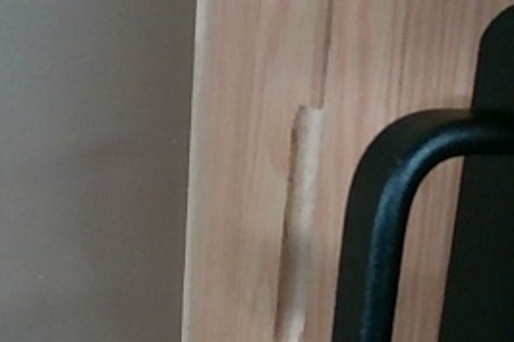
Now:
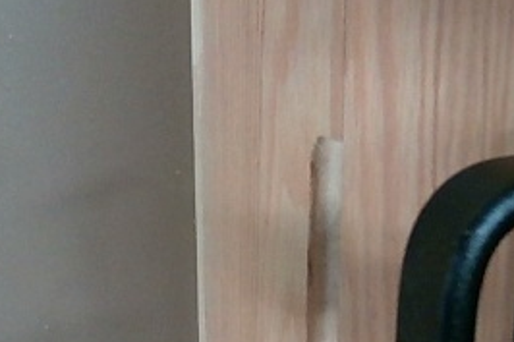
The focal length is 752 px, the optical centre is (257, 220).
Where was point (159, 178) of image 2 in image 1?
[156, 146]
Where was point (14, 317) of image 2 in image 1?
[10, 266]
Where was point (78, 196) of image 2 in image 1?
[78, 156]
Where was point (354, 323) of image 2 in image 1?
[320, 276]
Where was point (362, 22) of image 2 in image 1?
[345, 2]
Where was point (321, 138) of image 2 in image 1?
[302, 107]
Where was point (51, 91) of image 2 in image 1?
[60, 55]
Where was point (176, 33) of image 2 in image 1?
[182, 11]
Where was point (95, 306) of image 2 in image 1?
[87, 262]
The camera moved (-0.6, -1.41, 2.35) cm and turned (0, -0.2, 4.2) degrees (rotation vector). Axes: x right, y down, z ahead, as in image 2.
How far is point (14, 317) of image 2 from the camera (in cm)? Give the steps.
In image 1: (10, 266)
Lens distortion: small
Without the rotation = (10, 266) rotated by (0, 0.2, -4.2) degrees = (17, 284)
Parallax in y = 284 - 317 = -33 px
Pixels from centre = 284 - 220 = 64 px
Depth = (focal length * move down - pixels from centre * move ahead) / parallax = (752 * (-1.41) - 64 * 2.35) / (-33) = (-1060.32 - 150.4) / (-33) = -1210.72 / (-33) = 36.7 cm
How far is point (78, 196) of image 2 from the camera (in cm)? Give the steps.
In image 1: (78, 156)
Lens distortion: small
Without the rotation = (78, 156) rotated by (0, 0.2, -4.2) degrees = (77, 169)
Parallax in y = 169 - 196 = -27 px
Pixels from centre = 169 - 220 = -51 px
Depth = (focal length * move down - pixels from centre * move ahead) / parallax = (752 * (-1.41) - (-51) * 2.35) / (-27) = (-1060.32 - (-119.85)) / (-27) = -940.47 / (-27) = 34.8 cm
